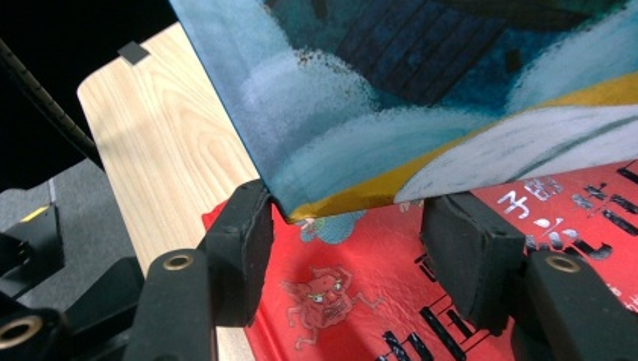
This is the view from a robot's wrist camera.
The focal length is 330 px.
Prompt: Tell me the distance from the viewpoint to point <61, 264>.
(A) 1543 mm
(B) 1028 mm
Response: (B)

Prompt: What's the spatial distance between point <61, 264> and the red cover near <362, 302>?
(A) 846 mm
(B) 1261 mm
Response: (B)

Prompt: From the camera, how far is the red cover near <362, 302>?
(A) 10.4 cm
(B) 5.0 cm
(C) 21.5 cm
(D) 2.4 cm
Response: (A)

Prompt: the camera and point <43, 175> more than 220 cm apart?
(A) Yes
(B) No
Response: (B)

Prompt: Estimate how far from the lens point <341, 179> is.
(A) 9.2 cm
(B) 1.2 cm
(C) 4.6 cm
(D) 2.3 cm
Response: (A)

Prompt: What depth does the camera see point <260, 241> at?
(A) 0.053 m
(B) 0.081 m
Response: (B)

